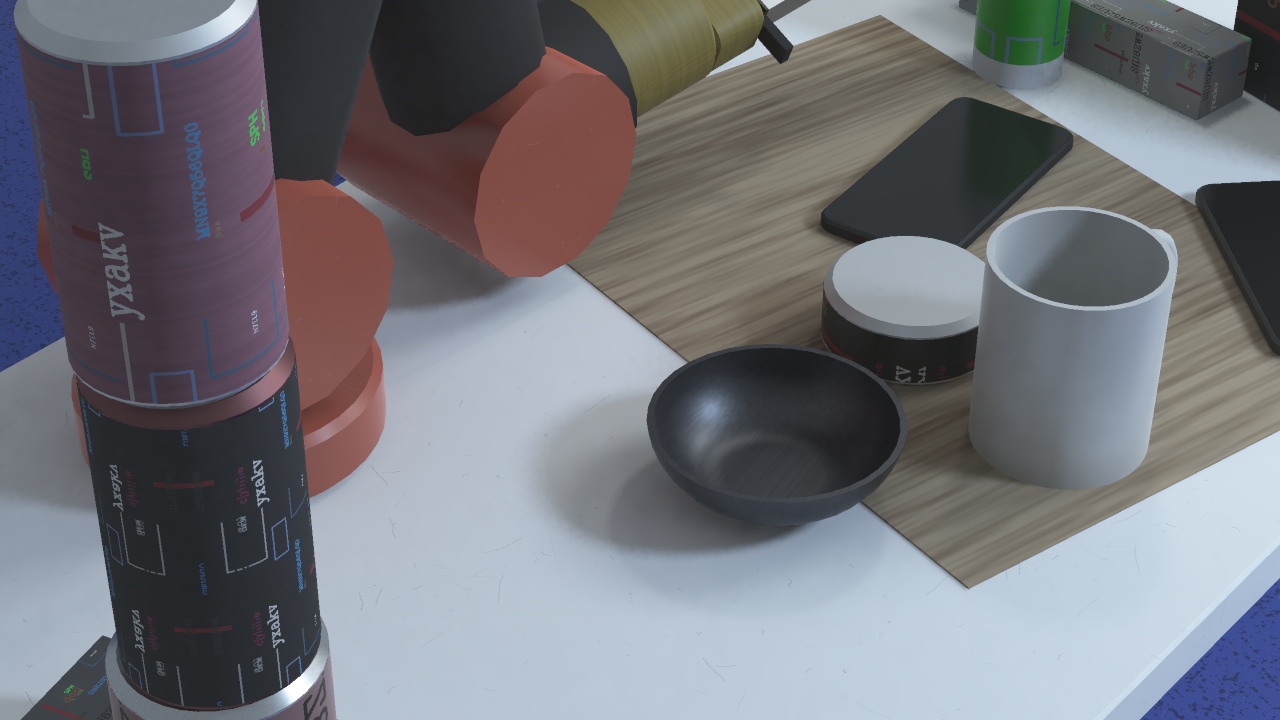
whats closer to the camera the point at (1168, 105) or the can at (905, 309)
Answer in a sentence. -> The can at (905, 309) is the nearer one.
Determine the distance from the point at (1045, 225) to the phone at (950, 176). Tell me briefly. -> Roughly 0.6 ft.
How far does the camera sit from the phone at (950, 176)? Tell me briefly. -> About 4.4 ft from the camera.
Camera distance of the point at (1045, 225)? Tell me briefly. -> Maybe 3.7 ft.
